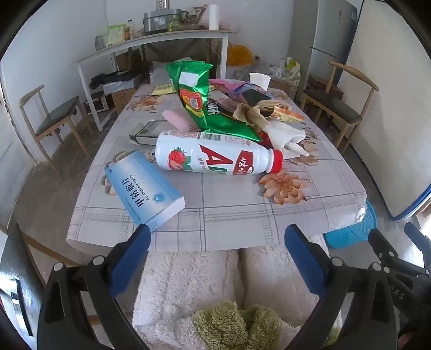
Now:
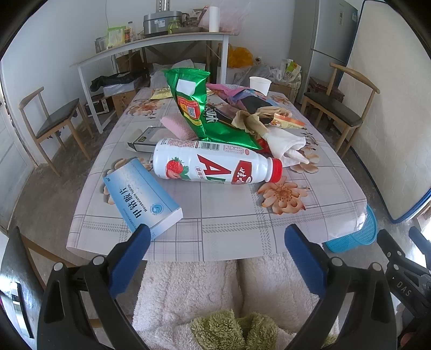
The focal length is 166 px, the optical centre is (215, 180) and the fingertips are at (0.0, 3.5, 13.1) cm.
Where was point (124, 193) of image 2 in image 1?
[126, 183]
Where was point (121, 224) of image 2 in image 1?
[123, 215]
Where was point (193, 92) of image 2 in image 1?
[195, 84]
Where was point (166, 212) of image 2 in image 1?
[169, 200]
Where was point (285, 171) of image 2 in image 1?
[286, 163]
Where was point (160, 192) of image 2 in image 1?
[163, 182]
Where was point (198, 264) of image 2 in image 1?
[200, 255]
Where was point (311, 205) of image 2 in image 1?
[312, 196]
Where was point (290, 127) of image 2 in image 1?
[290, 120]
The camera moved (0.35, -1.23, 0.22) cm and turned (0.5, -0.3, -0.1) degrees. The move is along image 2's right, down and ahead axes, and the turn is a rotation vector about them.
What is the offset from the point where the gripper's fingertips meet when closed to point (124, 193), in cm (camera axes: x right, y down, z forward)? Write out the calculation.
In image 1: (126, 183)
Lens distortion: too large to triangulate
Depth by eye ≈ 21.1 cm
Right of the camera ≈ -13.1 cm
Down from the camera ≈ 1.9 cm
From the fingertips = (right, down, depth) - fingertips = (-13.1, 1.9, 21.1) - (0.0, 3.5, 13.1) = (-13.1, -1.6, 8.0) cm
Between the fingers? no
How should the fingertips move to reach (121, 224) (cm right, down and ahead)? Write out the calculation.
In image 1: (123, 215)
Lens distortion: too large to triangulate
Depth by eye ≈ 21.1 cm
Right of the camera ≈ -14.0 cm
Down from the camera ≈ 6.6 cm
From the fingertips = (right, down, depth) - fingertips = (-14.0, 6.6, 21.1) - (0.0, 3.5, 13.1) = (-14.0, 3.1, 8.0) cm
Between the fingers? no
